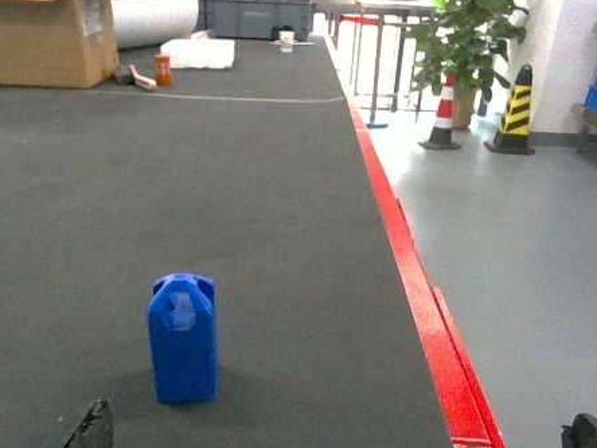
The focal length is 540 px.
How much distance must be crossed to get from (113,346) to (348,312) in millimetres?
219

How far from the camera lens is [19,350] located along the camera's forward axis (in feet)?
1.461

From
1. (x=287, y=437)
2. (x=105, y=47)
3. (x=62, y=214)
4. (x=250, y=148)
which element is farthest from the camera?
(x=105, y=47)

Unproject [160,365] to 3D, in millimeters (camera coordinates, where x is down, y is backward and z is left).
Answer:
(100, -373, 98)

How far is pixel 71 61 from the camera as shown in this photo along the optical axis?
149.3 cm

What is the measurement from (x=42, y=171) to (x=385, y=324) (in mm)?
656

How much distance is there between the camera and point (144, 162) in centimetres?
95.1

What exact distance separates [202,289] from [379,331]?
183mm

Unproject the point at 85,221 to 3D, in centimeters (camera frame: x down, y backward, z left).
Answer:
(-0.3, -71.1, 28.2)

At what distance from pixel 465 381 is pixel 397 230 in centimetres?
31.3

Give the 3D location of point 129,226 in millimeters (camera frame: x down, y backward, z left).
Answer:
(4, -698, 219)

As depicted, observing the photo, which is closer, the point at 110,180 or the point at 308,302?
the point at 308,302

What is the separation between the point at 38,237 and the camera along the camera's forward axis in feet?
2.150

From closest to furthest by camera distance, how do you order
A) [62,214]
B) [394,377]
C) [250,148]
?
[394,377] → [62,214] → [250,148]

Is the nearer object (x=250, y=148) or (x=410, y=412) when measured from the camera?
(x=410, y=412)

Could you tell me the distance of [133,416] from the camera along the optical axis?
37.5 cm

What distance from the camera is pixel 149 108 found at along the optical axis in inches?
52.14

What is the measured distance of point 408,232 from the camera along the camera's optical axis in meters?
0.713

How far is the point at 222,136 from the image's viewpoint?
3.652ft

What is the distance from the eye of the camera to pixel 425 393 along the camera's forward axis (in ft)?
1.355

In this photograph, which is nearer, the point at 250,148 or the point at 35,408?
the point at 35,408

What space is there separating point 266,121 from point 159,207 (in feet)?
1.738

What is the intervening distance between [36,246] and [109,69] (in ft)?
3.920
